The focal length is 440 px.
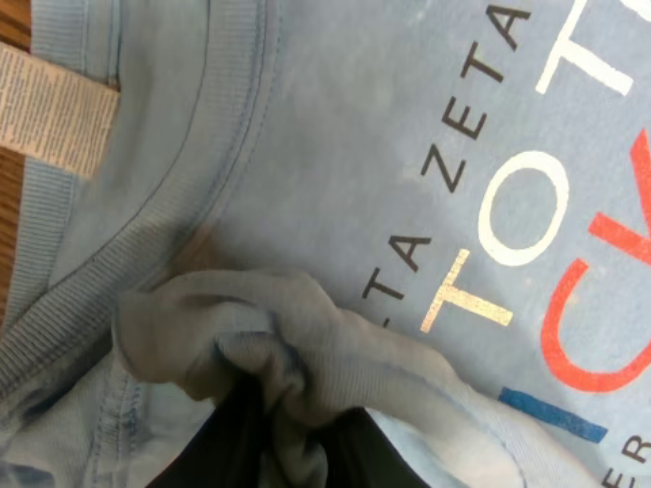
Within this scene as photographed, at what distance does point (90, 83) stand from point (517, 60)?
12.6cm

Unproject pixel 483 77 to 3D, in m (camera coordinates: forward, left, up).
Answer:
(0.137, -0.048, 0.050)

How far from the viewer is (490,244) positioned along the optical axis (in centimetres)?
15.1

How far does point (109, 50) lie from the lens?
0.388 ft

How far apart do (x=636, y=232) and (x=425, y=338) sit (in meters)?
0.08

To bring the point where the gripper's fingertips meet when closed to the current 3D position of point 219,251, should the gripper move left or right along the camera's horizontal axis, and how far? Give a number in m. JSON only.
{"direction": "left", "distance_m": 0.026}

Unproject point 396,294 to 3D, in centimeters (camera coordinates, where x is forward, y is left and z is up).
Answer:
(14.9, -2.3, -1.7)

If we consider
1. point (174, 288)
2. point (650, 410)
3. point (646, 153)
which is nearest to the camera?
point (174, 288)

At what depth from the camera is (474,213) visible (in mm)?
148

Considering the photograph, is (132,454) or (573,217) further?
(573,217)

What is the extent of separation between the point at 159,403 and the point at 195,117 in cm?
8.2

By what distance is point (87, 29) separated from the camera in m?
0.12

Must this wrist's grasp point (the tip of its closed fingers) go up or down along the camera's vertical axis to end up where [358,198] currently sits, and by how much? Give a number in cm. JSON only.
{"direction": "up", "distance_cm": 4.8}

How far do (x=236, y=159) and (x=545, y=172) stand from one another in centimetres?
10.0

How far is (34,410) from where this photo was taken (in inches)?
4.96

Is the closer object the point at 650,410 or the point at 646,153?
the point at 646,153

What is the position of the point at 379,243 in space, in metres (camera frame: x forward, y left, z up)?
(0.144, -0.017, 0.000)

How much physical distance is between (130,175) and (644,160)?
0.17 metres

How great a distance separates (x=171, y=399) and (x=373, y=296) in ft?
0.23

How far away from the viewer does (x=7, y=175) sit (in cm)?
12.2

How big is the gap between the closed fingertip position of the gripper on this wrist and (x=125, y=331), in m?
0.06

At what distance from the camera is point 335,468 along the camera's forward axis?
0.06 m

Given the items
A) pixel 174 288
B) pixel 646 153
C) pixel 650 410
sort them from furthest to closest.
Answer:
pixel 650 410, pixel 646 153, pixel 174 288

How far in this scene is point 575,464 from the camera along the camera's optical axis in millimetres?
173

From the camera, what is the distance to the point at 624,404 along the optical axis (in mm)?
176

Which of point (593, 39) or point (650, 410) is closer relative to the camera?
point (593, 39)

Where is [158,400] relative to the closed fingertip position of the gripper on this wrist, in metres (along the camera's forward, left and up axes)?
(0.028, 0.041, -0.011)
